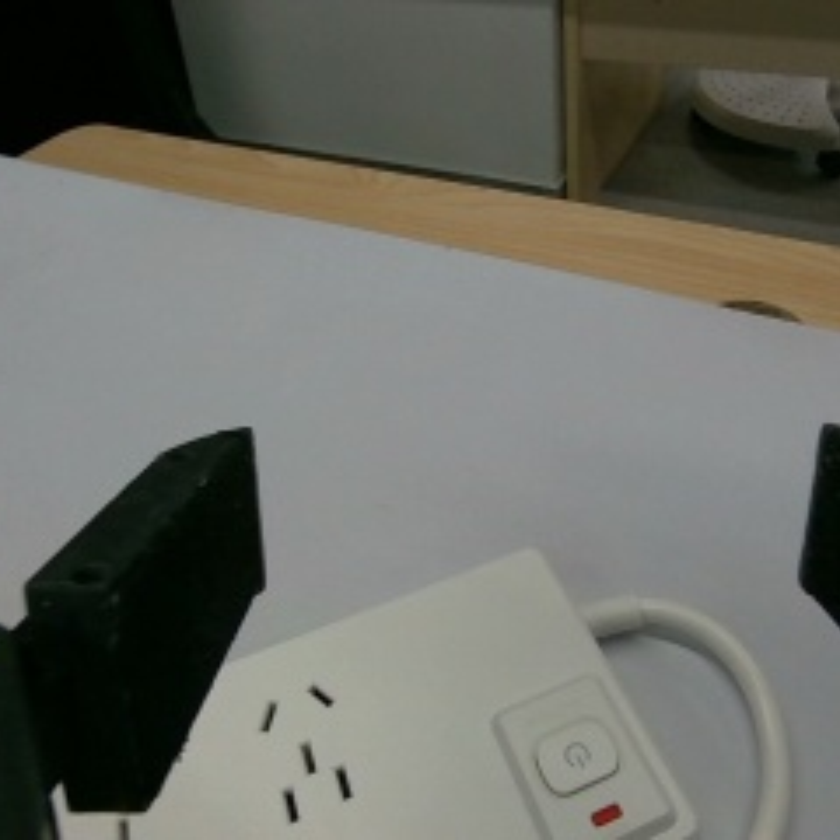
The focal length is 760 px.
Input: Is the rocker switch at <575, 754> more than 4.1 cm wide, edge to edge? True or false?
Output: False
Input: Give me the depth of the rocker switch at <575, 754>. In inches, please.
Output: 6.8 in
